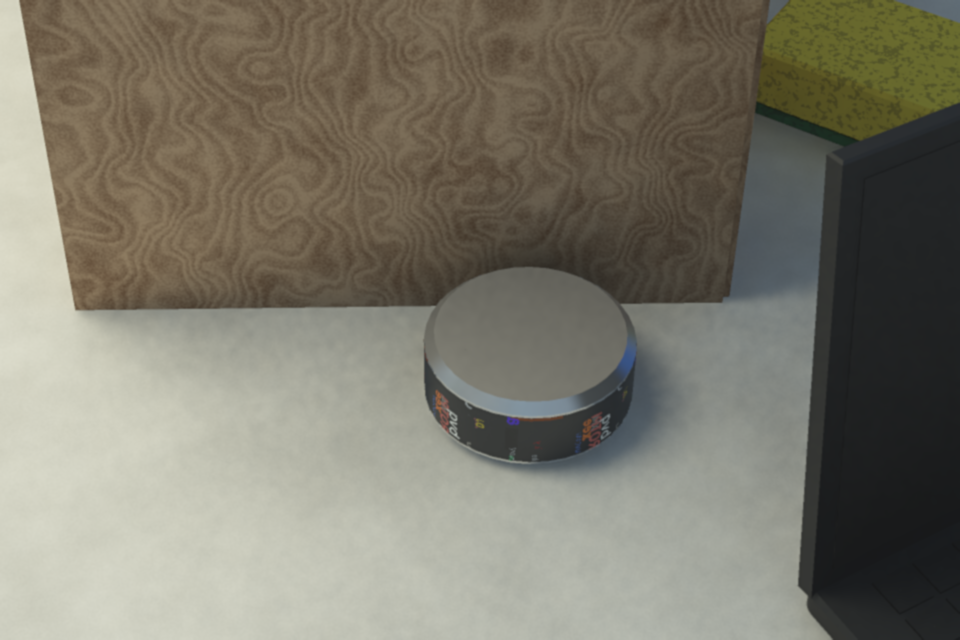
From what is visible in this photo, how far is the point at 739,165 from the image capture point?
78.8cm

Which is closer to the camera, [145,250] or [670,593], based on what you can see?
[670,593]

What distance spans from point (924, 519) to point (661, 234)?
0.167 m

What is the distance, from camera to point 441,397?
76.8 centimetres

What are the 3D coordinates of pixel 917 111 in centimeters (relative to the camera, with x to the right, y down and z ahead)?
(19.8, -9.4, 88.3)

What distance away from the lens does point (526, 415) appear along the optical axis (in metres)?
0.748

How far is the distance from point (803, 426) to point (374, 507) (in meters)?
0.177

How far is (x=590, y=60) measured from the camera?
750 millimetres

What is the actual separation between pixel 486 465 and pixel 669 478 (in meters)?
0.072

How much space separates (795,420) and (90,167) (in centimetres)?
30.1

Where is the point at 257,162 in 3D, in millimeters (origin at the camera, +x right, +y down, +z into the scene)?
(-89, -63, 780)

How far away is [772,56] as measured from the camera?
0.911 metres

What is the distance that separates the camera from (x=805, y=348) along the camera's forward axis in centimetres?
82.1

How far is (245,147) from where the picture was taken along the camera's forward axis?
774 millimetres

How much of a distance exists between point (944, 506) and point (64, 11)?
37.6 cm

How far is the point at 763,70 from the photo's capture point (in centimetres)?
91.8

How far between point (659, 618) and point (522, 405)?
97mm

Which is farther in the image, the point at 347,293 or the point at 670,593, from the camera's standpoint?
the point at 347,293

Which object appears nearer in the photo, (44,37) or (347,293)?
(44,37)

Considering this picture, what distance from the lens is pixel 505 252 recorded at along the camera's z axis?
0.817 metres

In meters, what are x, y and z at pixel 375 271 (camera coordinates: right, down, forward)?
(-0.044, -0.020, 0.822)
